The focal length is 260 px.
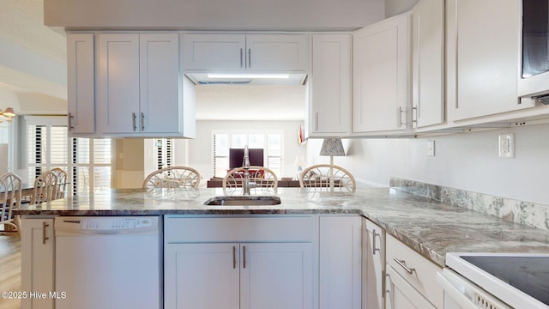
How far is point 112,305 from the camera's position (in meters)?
1.58

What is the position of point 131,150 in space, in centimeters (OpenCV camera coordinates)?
(-250, -7, 463)

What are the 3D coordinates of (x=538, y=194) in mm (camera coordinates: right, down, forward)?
(1189, 180, 1192)

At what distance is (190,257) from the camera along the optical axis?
1587 millimetres

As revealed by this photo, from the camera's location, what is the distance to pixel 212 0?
211 cm

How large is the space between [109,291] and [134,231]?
39 cm

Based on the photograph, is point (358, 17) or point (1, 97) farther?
point (1, 97)

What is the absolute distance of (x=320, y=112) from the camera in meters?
2.17

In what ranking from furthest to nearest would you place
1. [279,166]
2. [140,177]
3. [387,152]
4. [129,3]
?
[279,166] → [140,177] → [387,152] → [129,3]

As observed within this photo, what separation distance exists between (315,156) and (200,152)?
12.1 ft

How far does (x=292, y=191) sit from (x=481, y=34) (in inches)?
63.3

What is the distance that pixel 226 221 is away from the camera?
159 centimetres

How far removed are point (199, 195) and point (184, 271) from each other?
655mm

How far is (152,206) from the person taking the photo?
5.53ft

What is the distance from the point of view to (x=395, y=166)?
2.57 m

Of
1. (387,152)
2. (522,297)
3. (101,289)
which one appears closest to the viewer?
(522,297)

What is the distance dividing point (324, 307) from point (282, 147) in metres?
6.97

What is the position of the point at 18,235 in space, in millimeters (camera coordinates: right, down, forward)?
(-3809, 1206, 3936)

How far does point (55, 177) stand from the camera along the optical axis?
3986 mm

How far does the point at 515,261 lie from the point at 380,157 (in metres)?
2.19

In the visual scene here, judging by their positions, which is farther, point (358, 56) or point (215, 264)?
point (358, 56)

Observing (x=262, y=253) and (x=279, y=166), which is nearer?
(x=262, y=253)

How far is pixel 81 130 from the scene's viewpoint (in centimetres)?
212
